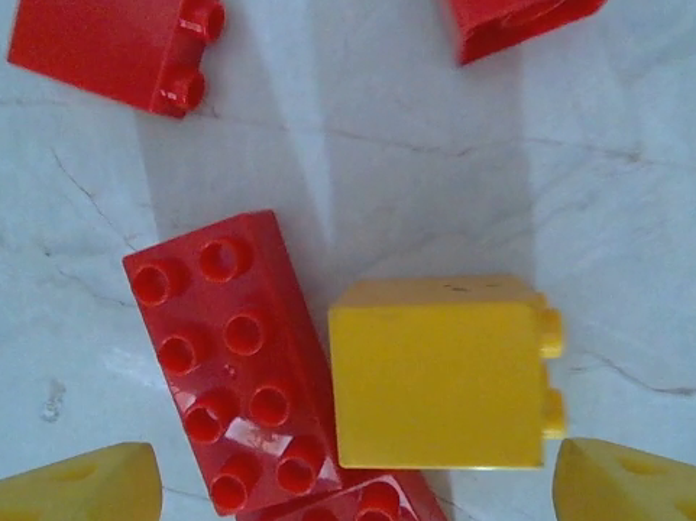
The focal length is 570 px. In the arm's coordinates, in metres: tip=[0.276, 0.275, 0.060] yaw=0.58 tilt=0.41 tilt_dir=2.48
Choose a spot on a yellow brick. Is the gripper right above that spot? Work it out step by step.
Yellow brick: at (442, 384)
Going straight down, the gripper lands at: (366, 435)
Gap right in the image ≈ 0.014 m
Gap up in the image ≈ 0.011 m
Image right, in the arm's axes = (cos(yaw), sin(yaw)) = (cos(0.58), sin(0.58)) = (0.836, 0.548)
Image up, in the arm's axes = (-sin(yaw), cos(yaw)) = (-0.548, 0.836)
Move = gap right * image right + gap up * image up = 0.014 * (0.836, 0.548) + 0.011 * (-0.548, 0.836) = (0.006, 0.017) m
Target = tip + move = (0.276, 0.275) + (0.006, 0.017) = (0.282, 0.292) m
Length of the move = sqrt(0.006^2 + 0.017^2) = 0.018 m
Lined up (within 0.02 m)? 0.018 < 0.02, so yes
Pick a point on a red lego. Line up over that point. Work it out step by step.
Red lego: at (116, 22)
Going straight down, the gripper lands at: (366, 435)
Gap right in the image ≈ -0.054 m
Gap up in the image ≈ 0.085 m
Image right, in the arm's axes = (cos(yaw), sin(yaw)) = (cos(0.58), sin(0.58)) = (0.836, 0.548)
Image up, in the arm's axes = (-sin(yaw), cos(yaw)) = (-0.548, 0.836)
Move = gap right * image right + gap up * image up = -0.054 * (0.836, 0.548) + 0.085 * (-0.548, 0.836) = (-0.092, 0.041) m
Target = tip + move = (0.276, 0.275) + (-0.092, 0.041) = (0.184, 0.316) m
Length of the move = sqrt((-0.092)^2 + 0.041^2) = 0.101 m
Lined up already (within 0.02 m)? 0.101 >= 0.02, so no
